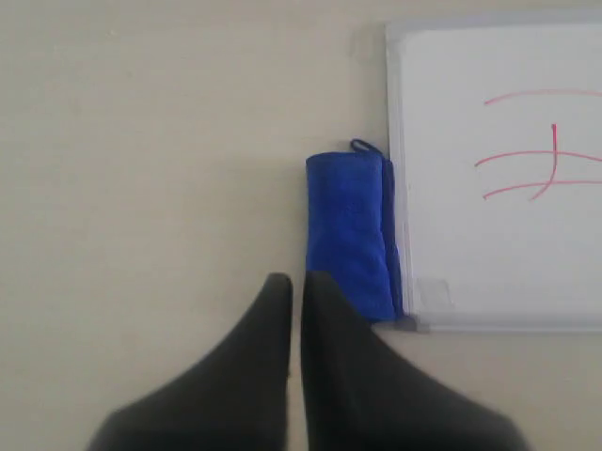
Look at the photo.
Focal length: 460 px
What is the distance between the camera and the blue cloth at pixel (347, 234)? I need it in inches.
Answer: 15.2
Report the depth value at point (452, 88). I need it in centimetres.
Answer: 44.0
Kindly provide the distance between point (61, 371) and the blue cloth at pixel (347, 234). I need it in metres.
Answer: 0.290
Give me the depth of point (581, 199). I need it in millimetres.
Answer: 402
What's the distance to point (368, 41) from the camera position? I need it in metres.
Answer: 0.468
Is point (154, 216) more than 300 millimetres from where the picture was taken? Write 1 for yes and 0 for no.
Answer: 1
